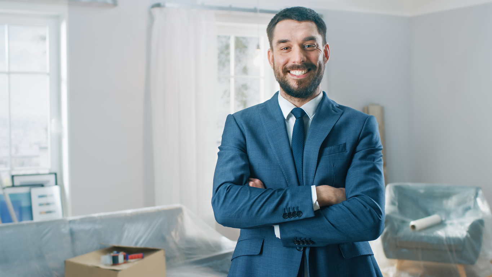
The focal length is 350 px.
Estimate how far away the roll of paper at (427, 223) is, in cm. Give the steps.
Edges: (410, 227), (441, 218)
Actual span ≈ 27.0 cm
Span in the image = sqrt((441 - 410)^2 + (227 - 218)^2) = 32 px
Depth = focal length * actual span / span in the image = 350 * 27.0 / 32 = 295.3 cm
